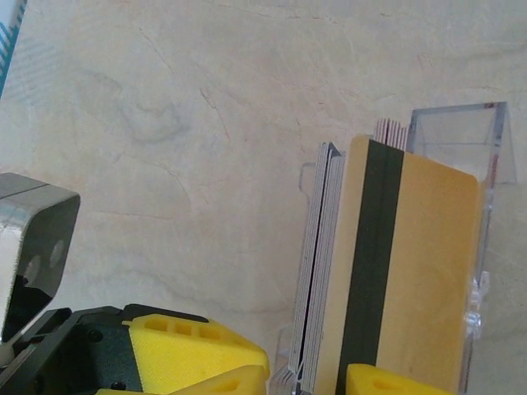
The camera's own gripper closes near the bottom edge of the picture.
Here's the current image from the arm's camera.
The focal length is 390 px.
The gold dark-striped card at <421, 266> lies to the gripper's right.
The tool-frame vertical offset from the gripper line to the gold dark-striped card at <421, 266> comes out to 2 cm up.
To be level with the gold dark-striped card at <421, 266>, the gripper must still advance 2 cm.
